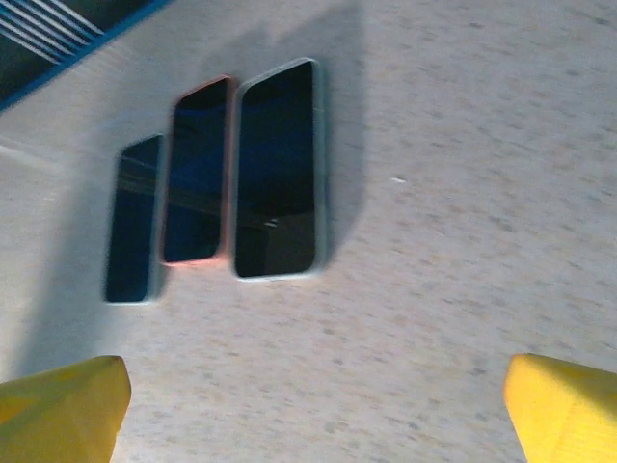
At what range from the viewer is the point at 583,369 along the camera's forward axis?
3.15 inches

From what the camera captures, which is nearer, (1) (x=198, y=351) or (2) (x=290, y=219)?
(2) (x=290, y=219)

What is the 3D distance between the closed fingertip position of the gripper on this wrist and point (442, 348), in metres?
0.12

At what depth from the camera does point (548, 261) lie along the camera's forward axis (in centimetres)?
17.1

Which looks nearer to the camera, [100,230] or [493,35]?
[493,35]

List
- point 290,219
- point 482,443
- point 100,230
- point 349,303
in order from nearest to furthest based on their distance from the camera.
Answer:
1. point 482,443
2. point 349,303
3. point 290,219
4. point 100,230

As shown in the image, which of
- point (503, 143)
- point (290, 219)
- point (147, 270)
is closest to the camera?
point (503, 143)

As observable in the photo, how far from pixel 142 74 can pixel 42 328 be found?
0.29m

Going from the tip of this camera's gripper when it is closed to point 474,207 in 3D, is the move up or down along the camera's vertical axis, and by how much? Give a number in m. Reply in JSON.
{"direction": "up", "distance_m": 0.049}

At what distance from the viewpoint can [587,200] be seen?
0.17 metres

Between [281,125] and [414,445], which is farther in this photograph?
[281,125]

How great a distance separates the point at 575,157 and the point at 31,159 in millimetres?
593

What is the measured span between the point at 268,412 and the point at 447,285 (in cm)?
13.3

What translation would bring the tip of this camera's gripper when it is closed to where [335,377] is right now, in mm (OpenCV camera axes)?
(13, 46, 121)

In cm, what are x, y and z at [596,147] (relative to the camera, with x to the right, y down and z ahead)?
(13.0, -4.0, 17.0)

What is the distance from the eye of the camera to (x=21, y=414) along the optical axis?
0.07 m

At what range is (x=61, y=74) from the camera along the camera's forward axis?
499 millimetres

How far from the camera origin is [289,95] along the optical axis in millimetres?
260

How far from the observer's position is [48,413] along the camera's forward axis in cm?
6.8

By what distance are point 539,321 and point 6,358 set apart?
1.721 feet

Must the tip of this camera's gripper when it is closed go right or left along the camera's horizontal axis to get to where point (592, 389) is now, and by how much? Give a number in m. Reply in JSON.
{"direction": "right", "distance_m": 0.052}

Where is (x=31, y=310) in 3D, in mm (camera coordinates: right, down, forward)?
(-310, 83, 416)

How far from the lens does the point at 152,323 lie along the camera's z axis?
11.98 inches

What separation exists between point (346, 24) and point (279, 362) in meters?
0.23

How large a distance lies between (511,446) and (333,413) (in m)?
0.09

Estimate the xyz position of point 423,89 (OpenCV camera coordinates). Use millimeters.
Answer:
(67, -86, 220)

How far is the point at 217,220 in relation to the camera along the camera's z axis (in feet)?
0.89
